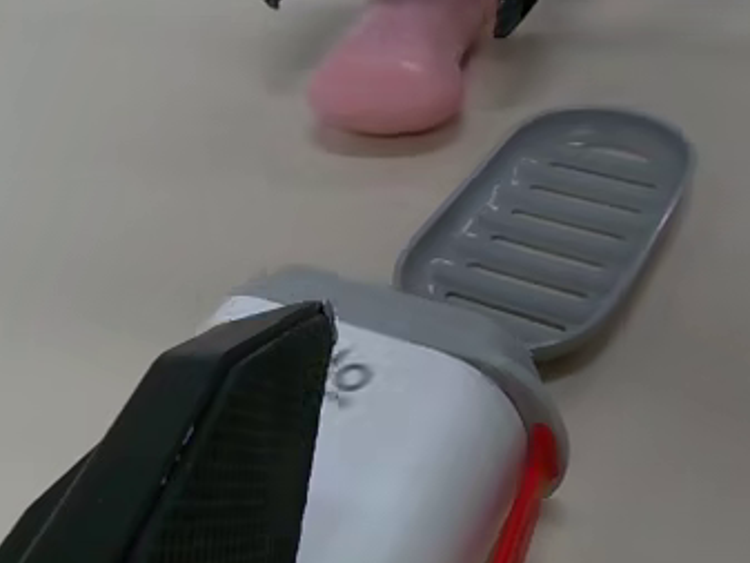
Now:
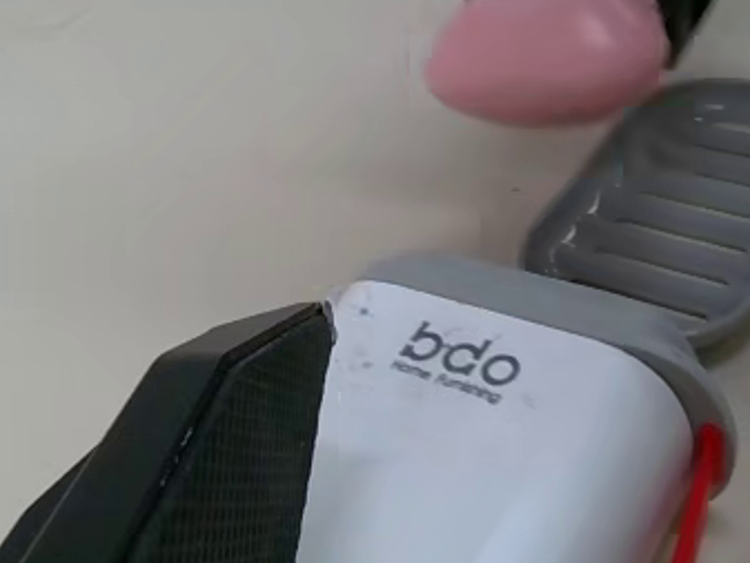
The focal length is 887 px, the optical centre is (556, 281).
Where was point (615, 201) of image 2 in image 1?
[488, 220]
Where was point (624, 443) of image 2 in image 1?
[459, 443]
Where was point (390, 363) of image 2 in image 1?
hidden
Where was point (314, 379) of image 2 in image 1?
on the gripper
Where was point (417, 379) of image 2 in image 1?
hidden
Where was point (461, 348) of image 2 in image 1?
hidden
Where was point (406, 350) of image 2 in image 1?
hidden
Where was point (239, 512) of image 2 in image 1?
on the gripper
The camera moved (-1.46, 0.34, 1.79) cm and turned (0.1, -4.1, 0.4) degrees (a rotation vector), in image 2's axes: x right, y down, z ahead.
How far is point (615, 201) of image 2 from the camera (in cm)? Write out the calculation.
Same point in image 1: (488, 220)
Lens distortion: small
With the camera's turn undone = (488, 220) rotated by (-0.1, 4.1, -0.4) degrees = (551, 222)
Shift in x = 551 - 615 = -64 px
Pixels from centre = 551 - 556 = -5 px
Depth = (focal length · move right - pixels from centre · move ahead) / shift = (887 · (-1.46) - (-5) · 1.79) / (-64) = (-1295.02 - (-8.95)) / (-64) = -1286.07 / (-64) = 20.1 cm
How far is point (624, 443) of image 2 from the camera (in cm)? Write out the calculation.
Same point in image 1: (459, 443)
Lens distortion: small
With the camera's turn undone = (459, 443) rotated by (-0.1, 4.1, -0.4) degrees = (524, 444)
Shift in x = 524 - 624 = -100 px
Pixels from centre = 524 - 556 = -32 px
Depth = (focal length · move right - pixels from centre · move ahead) / shift = (887 · (-1.46) - (-32) · 1.79) / (-100) = (-1295.02 - (-57.28)) / (-100) = -1237.74 / (-100) = 12.4 cm
